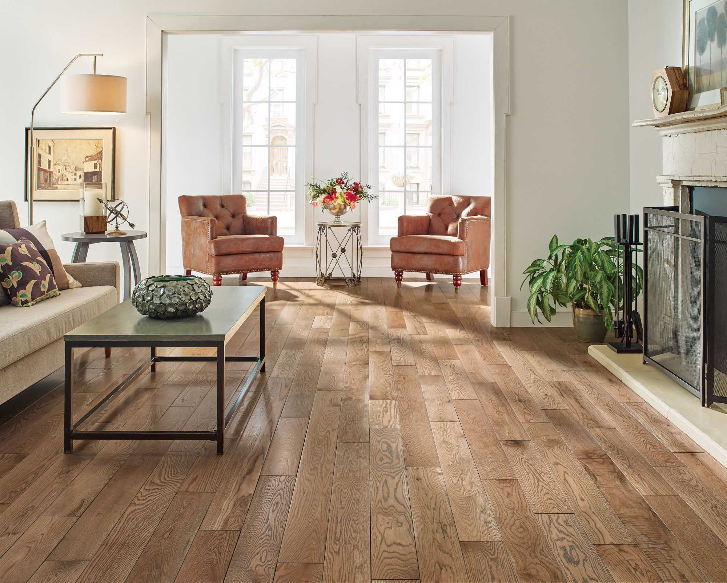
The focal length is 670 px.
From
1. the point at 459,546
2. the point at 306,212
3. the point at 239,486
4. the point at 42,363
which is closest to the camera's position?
the point at 459,546

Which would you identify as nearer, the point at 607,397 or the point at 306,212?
the point at 607,397

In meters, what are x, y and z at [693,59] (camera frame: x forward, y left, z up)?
(3.56, -1.76, 1.24)

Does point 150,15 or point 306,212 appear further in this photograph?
point 306,212

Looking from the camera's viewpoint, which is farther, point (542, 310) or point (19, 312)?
point (542, 310)

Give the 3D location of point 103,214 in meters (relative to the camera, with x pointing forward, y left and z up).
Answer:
(4.71, 1.83, 0.54)

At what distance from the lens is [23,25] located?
16.4 feet

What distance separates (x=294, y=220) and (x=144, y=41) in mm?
3054

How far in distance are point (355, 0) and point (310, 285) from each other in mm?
3046

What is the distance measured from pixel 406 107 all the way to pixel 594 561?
6.42 m

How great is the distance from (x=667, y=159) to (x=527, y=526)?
261 centimetres

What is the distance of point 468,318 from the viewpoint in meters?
5.31

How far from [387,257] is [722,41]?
465 cm

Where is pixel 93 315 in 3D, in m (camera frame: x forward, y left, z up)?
(3.69, 1.49, -0.13)

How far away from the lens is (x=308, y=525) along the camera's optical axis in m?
2.04

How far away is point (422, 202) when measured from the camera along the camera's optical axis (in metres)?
7.68

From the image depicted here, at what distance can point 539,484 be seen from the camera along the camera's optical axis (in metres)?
2.32

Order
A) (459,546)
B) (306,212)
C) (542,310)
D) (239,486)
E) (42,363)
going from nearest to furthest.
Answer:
(459,546)
(239,486)
(42,363)
(542,310)
(306,212)

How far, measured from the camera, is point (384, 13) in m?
4.80

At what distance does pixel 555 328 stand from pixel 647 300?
137 centimetres

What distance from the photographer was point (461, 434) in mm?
2805

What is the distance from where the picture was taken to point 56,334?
128 inches

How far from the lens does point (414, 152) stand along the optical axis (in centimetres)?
762
